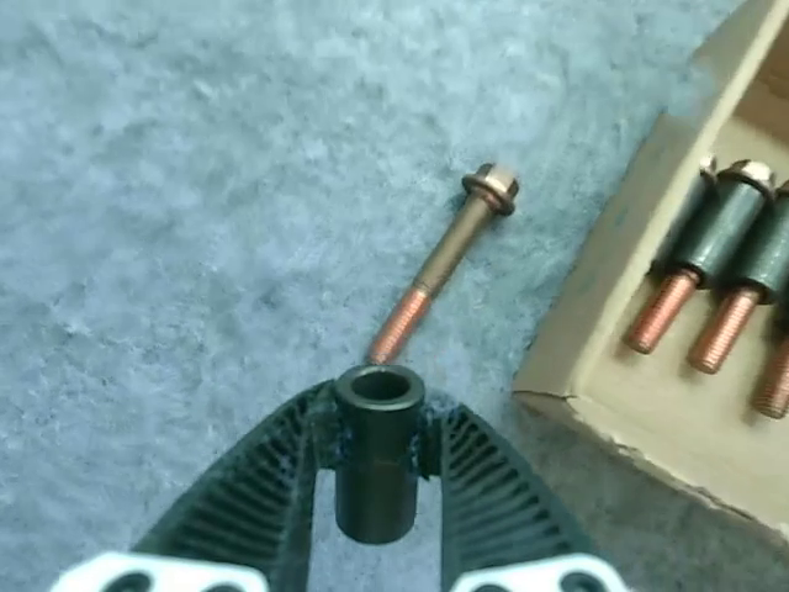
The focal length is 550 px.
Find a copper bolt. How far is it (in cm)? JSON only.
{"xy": [656, 317], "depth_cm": 18.2}
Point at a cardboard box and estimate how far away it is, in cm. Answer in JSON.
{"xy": [681, 422], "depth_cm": 18.9}
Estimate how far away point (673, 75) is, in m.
0.209
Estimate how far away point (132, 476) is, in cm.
17.0
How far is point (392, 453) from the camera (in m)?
0.108
